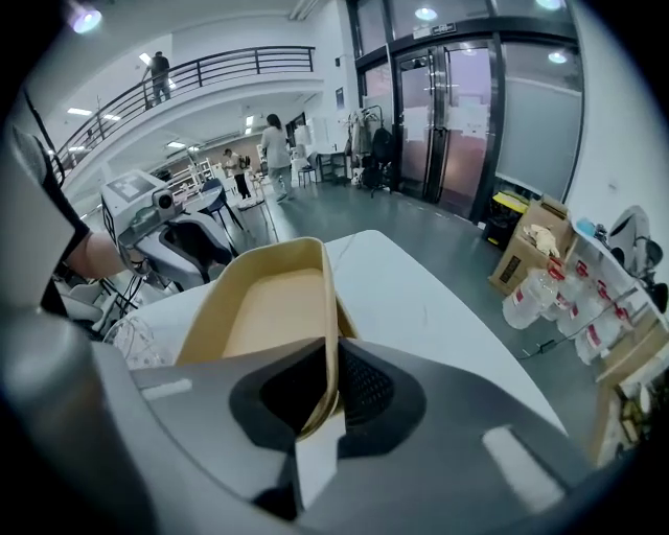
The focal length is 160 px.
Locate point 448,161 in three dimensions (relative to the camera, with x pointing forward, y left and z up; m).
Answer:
(1.719, -1.604, 1.406)

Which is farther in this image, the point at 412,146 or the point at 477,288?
the point at 412,146

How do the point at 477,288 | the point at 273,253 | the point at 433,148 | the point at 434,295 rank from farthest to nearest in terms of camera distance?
the point at 433,148
the point at 477,288
the point at 434,295
the point at 273,253

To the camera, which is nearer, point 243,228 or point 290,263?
point 290,263

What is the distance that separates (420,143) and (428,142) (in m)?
0.131

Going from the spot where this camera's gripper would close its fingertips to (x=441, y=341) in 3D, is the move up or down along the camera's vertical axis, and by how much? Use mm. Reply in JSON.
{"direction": "down", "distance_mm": 43}

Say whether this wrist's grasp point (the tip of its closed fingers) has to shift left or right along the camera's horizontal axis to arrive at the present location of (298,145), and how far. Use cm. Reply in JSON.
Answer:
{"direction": "left", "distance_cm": 104.6}

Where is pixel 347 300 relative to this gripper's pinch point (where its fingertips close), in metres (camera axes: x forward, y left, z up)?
(0.116, -0.025, -0.003)

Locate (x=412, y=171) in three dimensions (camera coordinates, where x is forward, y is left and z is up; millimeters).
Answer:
(2307, -1306, 1509)

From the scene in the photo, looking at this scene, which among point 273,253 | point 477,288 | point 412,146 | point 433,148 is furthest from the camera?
point 412,146

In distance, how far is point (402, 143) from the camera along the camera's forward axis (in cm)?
218.8

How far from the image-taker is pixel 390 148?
2.092 metres

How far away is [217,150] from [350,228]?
5424 mm

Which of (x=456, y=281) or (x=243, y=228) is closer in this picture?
(x=456, y=281)

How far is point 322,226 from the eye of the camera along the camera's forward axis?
208.2 cm

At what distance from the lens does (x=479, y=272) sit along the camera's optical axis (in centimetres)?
117.1

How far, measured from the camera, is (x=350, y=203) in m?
2.562

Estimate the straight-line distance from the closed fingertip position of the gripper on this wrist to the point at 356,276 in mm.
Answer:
160

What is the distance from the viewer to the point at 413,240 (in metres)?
1.625

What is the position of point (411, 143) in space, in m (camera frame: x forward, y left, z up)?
(2.062, -1.234, 1.901)

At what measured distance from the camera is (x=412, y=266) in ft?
0.847

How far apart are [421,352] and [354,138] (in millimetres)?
3211

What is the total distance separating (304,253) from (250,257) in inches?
2.29

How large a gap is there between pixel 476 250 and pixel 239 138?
6.574 meters

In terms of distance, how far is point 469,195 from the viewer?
1671 mm

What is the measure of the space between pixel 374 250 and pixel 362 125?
3.047 meters

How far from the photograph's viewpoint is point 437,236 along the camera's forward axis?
1637mm
